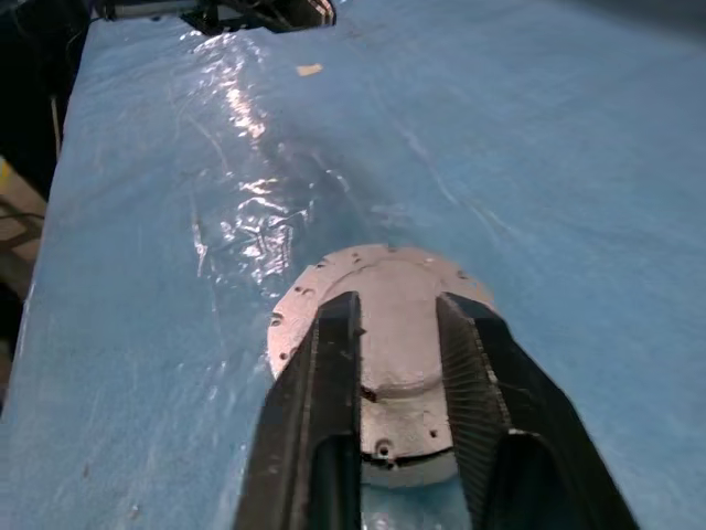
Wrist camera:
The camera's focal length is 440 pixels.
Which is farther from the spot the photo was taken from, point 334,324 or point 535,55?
Point 535,55
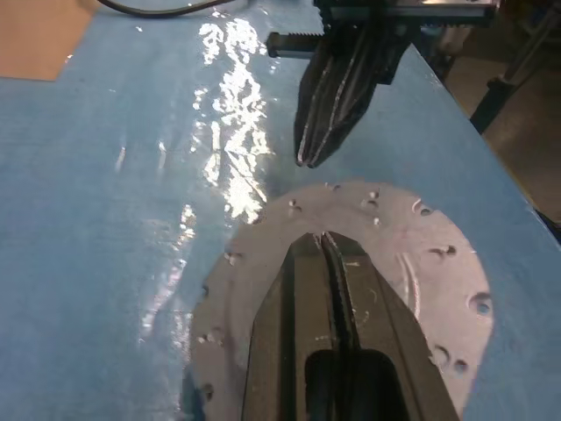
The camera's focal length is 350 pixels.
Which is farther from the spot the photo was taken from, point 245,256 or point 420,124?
Point 420,124
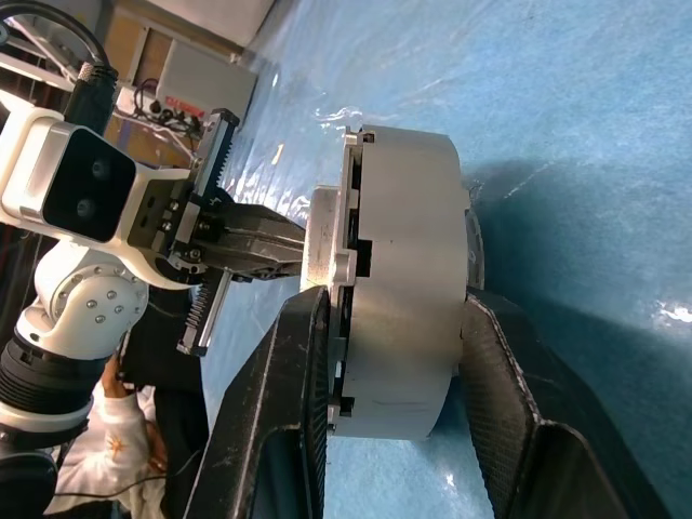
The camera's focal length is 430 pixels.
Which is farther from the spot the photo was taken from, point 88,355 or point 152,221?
Point 88,355
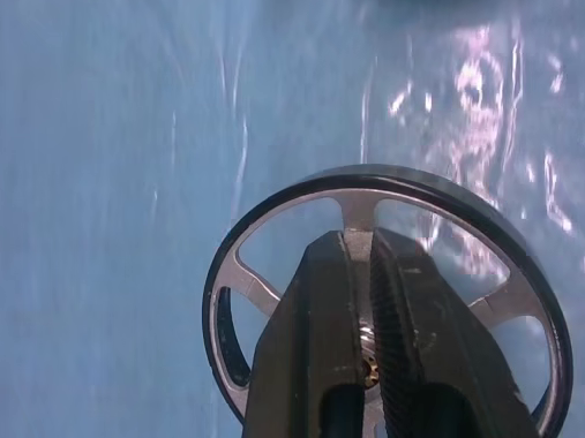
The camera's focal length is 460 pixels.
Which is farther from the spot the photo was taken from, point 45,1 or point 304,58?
Point 45,1
